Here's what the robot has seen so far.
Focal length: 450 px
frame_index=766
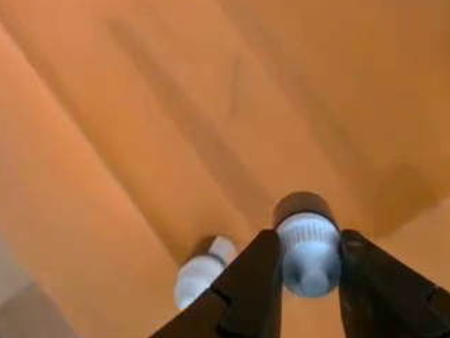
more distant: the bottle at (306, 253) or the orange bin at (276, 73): the orange bin
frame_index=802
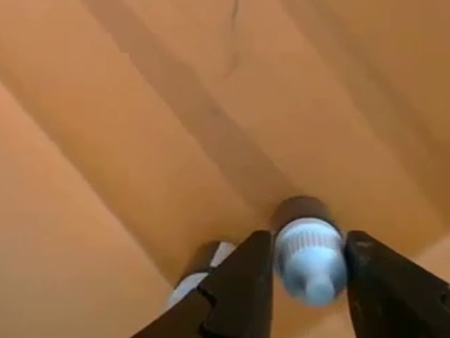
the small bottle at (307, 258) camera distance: 0.10 metres
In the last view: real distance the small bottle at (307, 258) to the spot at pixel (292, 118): 0.05 metres
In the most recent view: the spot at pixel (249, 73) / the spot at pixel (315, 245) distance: 0.06 metres
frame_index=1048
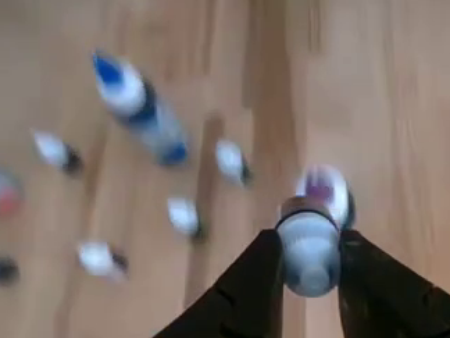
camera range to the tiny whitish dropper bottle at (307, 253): 0.10 metres
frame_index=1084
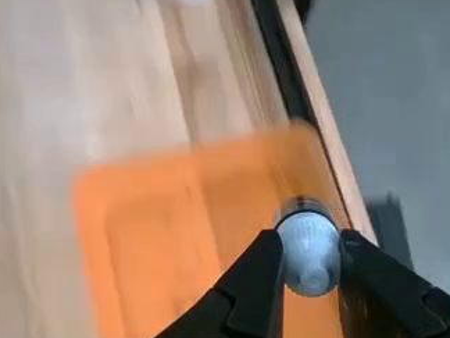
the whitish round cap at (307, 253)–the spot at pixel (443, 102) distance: 1.54 metres
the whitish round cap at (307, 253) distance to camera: 0.10 metres
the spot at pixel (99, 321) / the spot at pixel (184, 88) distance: 0.21 metres
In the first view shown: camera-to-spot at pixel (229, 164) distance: 0.19 metres
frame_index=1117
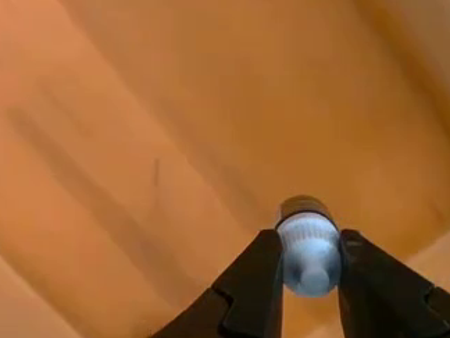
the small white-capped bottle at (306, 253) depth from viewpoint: 0.10 metres
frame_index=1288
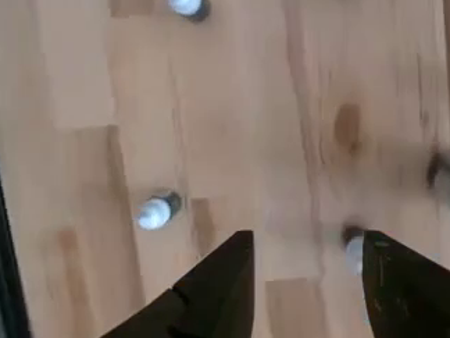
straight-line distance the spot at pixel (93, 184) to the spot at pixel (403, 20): 0.23 metres
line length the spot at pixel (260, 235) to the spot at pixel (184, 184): 0.06 metres
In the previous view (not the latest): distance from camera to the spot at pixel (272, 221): 0.18 metres
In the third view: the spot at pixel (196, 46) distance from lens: 0.42 metres
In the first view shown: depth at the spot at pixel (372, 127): 0.18 metres
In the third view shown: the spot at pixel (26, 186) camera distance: 0.41 metres
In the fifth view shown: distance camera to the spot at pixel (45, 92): 0.17 metres
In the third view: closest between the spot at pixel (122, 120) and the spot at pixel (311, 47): the spot at pixel (122, 120)
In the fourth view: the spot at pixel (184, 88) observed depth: 0.43 metres
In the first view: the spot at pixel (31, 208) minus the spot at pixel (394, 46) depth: 0.04 metres
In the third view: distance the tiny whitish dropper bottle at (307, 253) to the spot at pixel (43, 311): 0.31 metres
